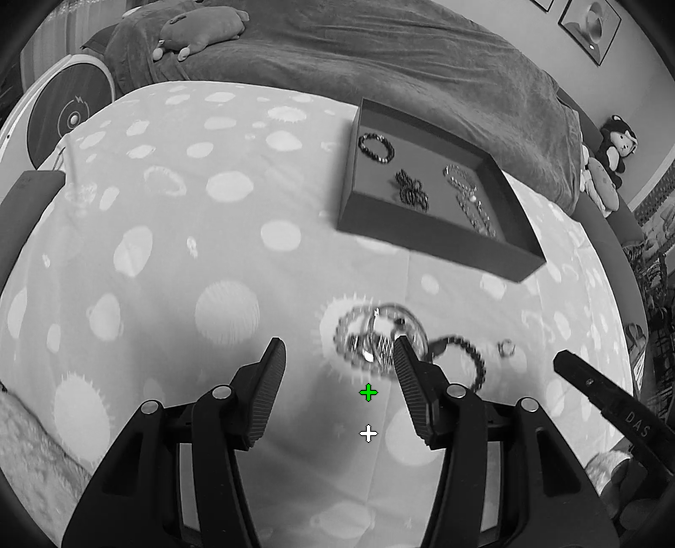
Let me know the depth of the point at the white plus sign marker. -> 147 millimeters.
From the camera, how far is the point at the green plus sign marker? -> 162 millimeters.
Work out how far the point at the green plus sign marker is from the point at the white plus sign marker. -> 29 millimeters.
